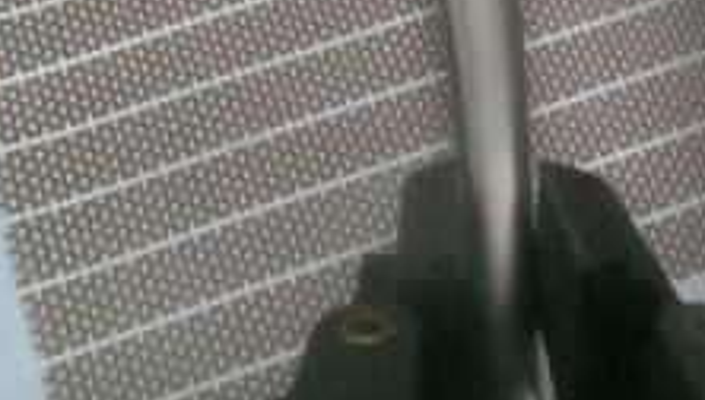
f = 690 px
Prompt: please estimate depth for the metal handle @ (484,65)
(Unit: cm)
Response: 10.2 cm

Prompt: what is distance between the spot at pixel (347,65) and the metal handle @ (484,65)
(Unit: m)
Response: 0.033 m

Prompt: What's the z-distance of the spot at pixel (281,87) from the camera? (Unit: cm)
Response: 12.8 cm

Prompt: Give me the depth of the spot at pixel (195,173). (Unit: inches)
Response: 5.0 in

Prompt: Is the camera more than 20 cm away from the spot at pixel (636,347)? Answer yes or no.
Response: no

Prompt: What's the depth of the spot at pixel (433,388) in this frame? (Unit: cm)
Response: 7.6 cm

